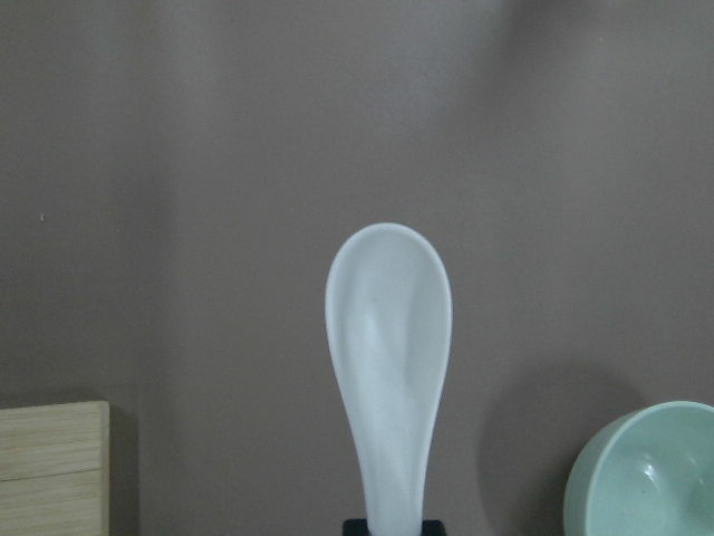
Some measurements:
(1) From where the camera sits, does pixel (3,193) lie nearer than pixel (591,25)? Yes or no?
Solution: Yes.
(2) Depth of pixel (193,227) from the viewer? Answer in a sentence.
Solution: That's 311 millimetres.
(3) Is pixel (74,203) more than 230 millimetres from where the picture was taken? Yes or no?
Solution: Yes.
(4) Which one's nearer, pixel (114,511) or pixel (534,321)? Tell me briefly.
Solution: Pixel (114,511).
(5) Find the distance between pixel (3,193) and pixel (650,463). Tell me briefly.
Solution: Best guess: 416 millimetres.
